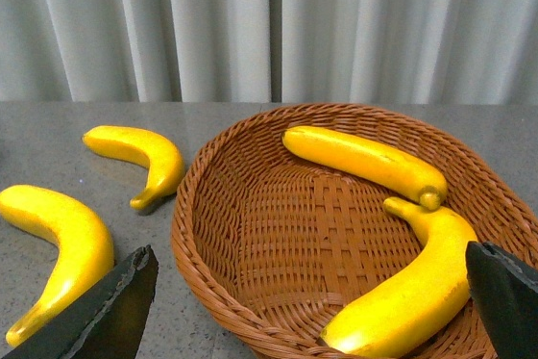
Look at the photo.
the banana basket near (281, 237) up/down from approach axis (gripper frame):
down: 14.7 centimeters
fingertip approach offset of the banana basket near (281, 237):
18.3 centimeters
